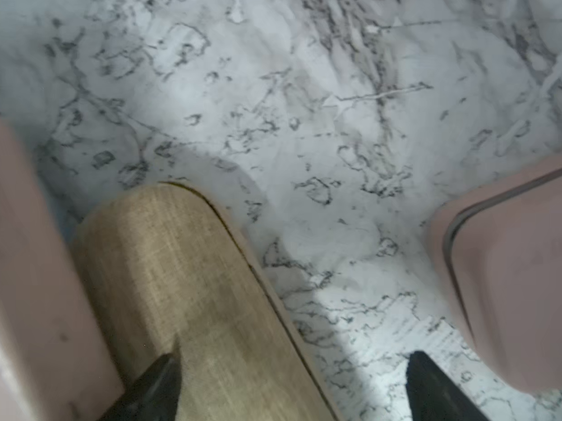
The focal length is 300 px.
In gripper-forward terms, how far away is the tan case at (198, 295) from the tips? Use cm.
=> 1.6
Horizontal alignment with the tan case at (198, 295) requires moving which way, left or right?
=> left
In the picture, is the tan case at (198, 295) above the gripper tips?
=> yes
